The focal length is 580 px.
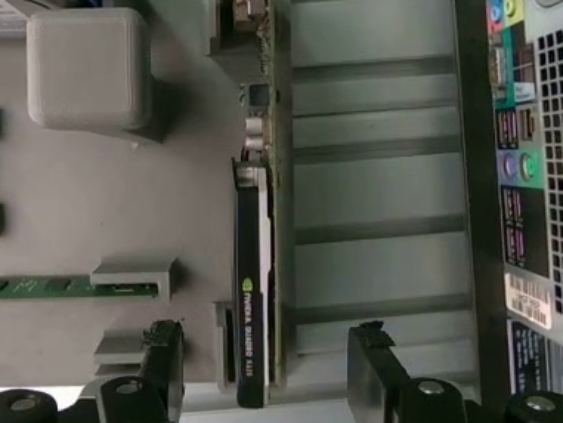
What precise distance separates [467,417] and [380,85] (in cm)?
21.0

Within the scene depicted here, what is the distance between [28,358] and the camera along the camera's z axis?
0.915 feet

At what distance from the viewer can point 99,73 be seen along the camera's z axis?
135 millimetres

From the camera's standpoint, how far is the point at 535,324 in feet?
0.869

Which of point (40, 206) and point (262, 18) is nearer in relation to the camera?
point (262, 18)

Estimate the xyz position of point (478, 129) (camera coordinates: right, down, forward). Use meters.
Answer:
(0.091, -0.039, 0.277)

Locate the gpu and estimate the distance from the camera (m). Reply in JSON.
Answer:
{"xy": [253, 247], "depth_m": 0.208}

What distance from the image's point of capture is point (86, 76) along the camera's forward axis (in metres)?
0.135

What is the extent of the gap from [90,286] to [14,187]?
2.46 inches

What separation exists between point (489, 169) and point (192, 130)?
14.1 cm

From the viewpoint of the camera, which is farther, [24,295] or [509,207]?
[509,207]

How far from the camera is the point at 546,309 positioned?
25.4 cm

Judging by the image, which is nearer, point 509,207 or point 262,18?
point 262,18

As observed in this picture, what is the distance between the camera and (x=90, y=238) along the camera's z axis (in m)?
0.277

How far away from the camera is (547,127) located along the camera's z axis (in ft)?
0.781

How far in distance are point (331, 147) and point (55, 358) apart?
0.557 feet

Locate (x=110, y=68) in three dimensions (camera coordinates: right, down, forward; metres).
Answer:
(-0.041, -0.034, 0.135)

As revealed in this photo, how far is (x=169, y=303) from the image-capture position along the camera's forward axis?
28.4 centimetres
